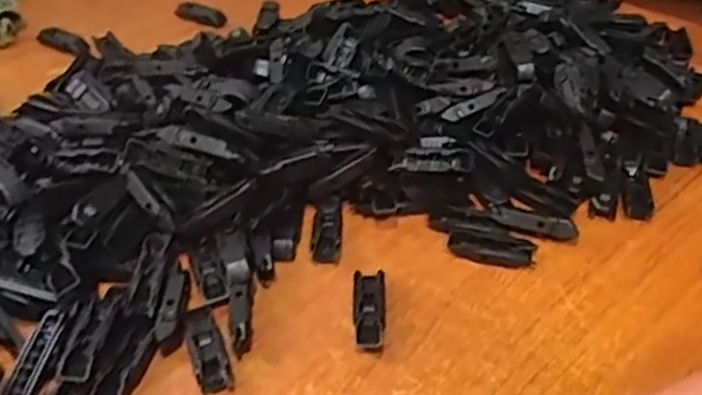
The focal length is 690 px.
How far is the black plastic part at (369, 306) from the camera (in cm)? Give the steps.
Opposite edges: (369, 274), (369, 352)
Physical span: about 5.6 cm
Span in pixels = 352 - 274 = 78 px
Depth = focal length * physical span / span in pixels = 690 * 5.6 / 78 = 49.5 cm
